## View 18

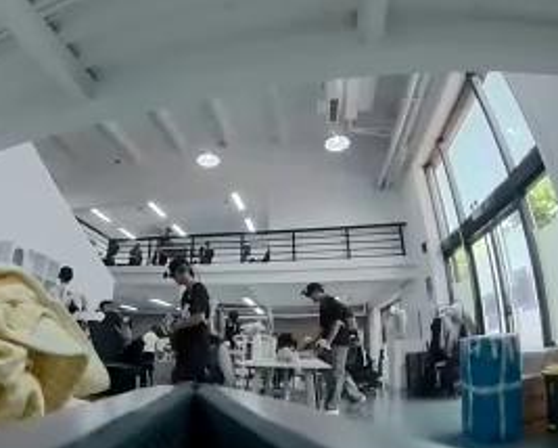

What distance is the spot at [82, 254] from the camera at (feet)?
~14.9 feet
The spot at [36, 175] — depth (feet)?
~11.7 feet
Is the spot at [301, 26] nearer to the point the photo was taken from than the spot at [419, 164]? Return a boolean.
true
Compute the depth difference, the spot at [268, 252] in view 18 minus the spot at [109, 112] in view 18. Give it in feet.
~14.9 feet
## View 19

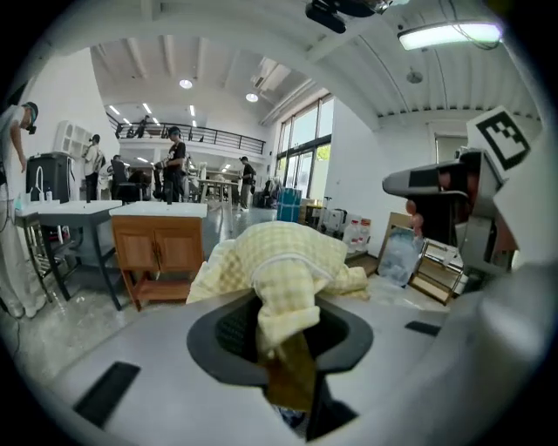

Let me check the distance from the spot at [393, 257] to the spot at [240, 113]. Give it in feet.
~24.7 feet
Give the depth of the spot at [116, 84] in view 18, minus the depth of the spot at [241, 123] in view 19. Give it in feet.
-11.3 feet
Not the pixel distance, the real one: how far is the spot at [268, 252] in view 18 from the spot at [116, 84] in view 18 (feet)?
~16.1 feet
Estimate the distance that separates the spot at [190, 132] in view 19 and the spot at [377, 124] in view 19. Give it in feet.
~21.9 feet
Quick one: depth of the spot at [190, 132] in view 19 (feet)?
~14.6 feet
